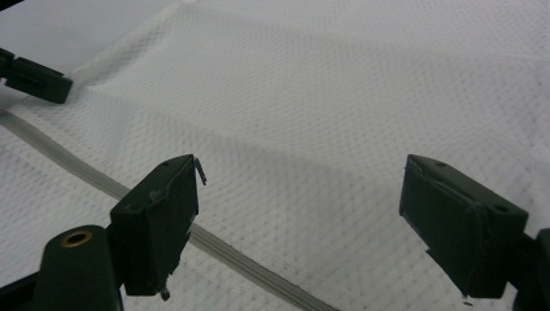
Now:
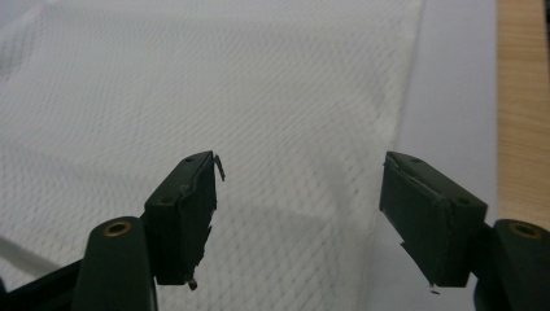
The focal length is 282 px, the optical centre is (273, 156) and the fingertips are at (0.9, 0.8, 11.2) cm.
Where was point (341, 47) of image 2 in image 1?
[485, 78]
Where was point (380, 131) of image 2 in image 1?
[538, 158]
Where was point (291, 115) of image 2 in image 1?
[435, 130]
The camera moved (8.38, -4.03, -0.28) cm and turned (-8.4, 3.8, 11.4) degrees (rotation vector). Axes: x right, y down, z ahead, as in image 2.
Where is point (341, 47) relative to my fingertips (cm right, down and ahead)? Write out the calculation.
Same point in image 1: (485, 78)
Lens distortion: small
Without the rotation = (485, 78) rotated by (8.4, -3.8, -11.4) degrees = (446, -4)
Shift in x = 446 - 341 = 105 px
Pixels from centre = 446 - 273 = 173 px
Depth = (focal length · move right - pixels from centre · move ahead) / shift = (282 · 8.38 - 173 · (-0.28)) / 105 = (2363.16 - (-48.44)) / 105 = 2411.6 / 105 = 23.0 cm
Right of the camera = (x - centre x) · depth / focal length = (341 - 273) · 23.0 / 282 = 5.5 cm
Down from the camera = (y - centre y) · depth / focal length = (47 - 156) · 23.0 / 282 = -8.9 cm
From the fingertips = (right, down, depth) - fingertips = (5.5, -8.9, 23.0) - (0.9, 0.8, 11.2) = (4.6, -9.7, 11.8) cm
Is that point where the fingertips would close? no
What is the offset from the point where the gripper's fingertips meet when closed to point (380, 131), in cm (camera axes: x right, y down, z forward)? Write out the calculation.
Same point in image 1: (538, 158)
Lens distortion: small
Without the rotation = (538, 158) rotated by (8.4, -3.8, -11.4) degrees = (502, 69)
Shift in x = 502 - 380 = 122 px
Pixels from centre = 502 - 273 = 229 px
Depth = (focal length · move right - pixels from centre · move ahead) / shift = (282 · 8.38 - 229 · (-0.28)) / 122 = (2363.16 - (-64.12)) / 122 = 2427.28 / 122 = 19.9 cm
Right of the camera = (x - centre x) · depth / focal length = (380 - 273) · 19.9 / 282 = 7.6 cm
Down from the camera = (y - centre y) · depth / focal length = (131 - 156) · 19.9 / 282 = -1.8 cm
From the fingertips = (right, down, depth) - fingertips = (7.6, -1.8, 19.9) - (0.9, 0.8, 11.2) = (6.7, -2.6, 8.7) cm
Is that point where the fingertips would close? no
